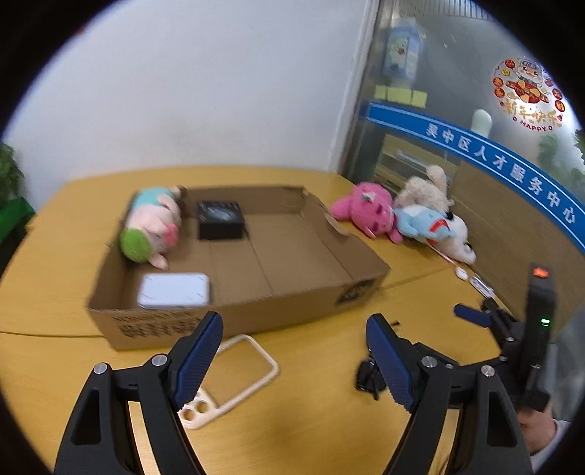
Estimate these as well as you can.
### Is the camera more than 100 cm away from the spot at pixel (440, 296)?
no

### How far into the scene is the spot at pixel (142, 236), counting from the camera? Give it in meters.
0.302 m

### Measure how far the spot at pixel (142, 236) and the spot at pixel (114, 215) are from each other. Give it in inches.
10.7 in

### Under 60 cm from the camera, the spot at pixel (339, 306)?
yes

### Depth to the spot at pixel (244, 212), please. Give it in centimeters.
54.8 cm

